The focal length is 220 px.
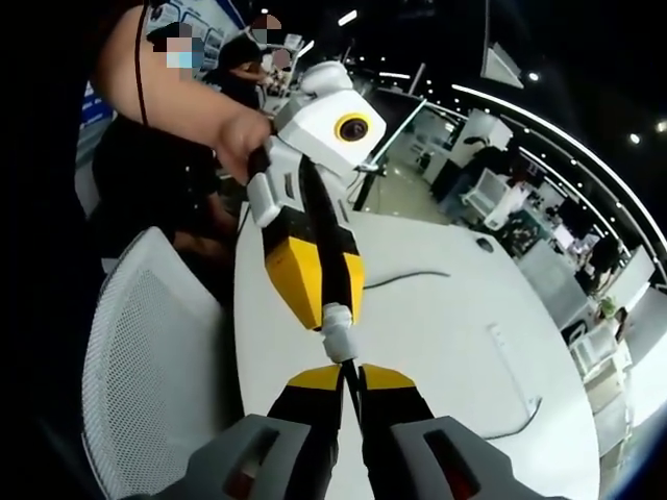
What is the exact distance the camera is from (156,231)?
197 millimetres

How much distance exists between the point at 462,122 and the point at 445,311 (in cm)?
550.3

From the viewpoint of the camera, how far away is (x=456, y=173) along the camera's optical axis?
10.014 feet

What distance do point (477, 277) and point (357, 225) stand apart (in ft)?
1.438

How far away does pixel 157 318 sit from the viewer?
7.66 inches

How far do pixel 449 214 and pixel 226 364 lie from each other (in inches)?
139.47

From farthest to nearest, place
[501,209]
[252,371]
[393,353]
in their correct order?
[501,209], [393,353], [252,371]

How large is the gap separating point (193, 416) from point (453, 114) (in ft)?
19.508

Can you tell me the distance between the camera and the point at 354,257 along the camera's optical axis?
0.144 meters

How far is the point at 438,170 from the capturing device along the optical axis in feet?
12.095

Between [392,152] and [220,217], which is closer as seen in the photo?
[220,217]

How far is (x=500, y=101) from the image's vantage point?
2.762m

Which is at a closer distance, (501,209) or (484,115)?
(501,209)

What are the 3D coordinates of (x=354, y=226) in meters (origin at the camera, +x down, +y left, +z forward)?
(-0.088, -0.030, 0.592)

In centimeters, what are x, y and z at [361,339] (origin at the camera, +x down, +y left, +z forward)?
(13.6, -2.9, 35.8)

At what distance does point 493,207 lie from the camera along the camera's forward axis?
85.18 inches

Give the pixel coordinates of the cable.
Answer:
(352, 372)

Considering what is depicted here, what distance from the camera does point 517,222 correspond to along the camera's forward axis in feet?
6.922
